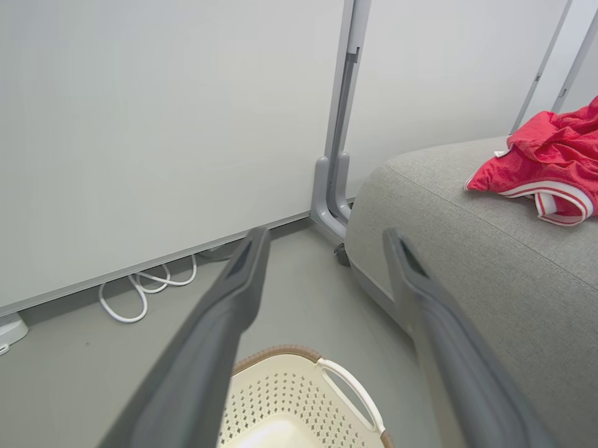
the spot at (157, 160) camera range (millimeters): 570
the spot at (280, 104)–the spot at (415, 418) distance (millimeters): 647
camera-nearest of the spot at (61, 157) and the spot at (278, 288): spot at (61, 157)
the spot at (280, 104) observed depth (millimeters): 643
